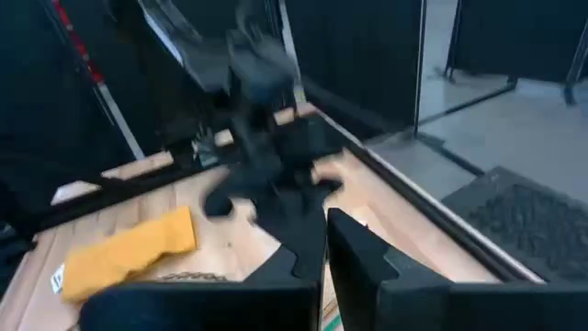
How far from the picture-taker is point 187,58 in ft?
1.189

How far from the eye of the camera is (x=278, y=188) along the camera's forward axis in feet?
0.942

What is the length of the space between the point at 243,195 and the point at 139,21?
34.2cm

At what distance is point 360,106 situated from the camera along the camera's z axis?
1.824m

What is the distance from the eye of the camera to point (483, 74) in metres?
2.536

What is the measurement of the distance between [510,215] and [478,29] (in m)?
2.382

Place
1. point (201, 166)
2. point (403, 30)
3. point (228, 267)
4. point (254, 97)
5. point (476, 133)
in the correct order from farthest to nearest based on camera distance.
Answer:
point (476, 133)
point (403, 30)
point (201, 166)
point (228, 267)
point (254, 97)

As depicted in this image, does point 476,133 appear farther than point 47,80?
Yes

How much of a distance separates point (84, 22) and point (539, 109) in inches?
102.64

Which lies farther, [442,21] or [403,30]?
[442,21]

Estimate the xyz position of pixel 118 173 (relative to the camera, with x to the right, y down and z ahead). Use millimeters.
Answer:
(-487, 16, 814)

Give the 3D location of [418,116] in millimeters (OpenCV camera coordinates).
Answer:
(828, -346, 2008)

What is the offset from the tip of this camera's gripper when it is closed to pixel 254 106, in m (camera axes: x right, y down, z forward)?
(-0.054, -0.081, 0.197)

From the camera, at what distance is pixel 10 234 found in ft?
2.094

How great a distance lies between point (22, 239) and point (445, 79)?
9.745 feet

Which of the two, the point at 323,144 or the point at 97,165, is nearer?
the point at 323,144

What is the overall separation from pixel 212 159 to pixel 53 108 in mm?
931

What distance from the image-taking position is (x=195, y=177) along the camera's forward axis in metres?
0.733

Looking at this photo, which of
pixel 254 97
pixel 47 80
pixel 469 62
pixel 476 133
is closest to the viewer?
pixel 254 97

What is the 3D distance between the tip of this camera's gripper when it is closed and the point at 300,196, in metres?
0.198

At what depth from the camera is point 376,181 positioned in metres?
0.600

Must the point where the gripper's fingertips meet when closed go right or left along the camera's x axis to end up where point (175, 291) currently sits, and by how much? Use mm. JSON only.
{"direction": "left", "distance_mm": 24}

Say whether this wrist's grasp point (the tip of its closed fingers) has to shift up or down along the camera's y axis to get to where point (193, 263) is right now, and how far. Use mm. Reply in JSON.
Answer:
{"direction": "down", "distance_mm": 146}

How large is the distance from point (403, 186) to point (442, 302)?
55.6 centimetres

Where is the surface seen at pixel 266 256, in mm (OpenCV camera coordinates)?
(-49, 148, 497)

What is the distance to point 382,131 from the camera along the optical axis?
1.992 m

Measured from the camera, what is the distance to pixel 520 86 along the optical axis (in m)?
2.306
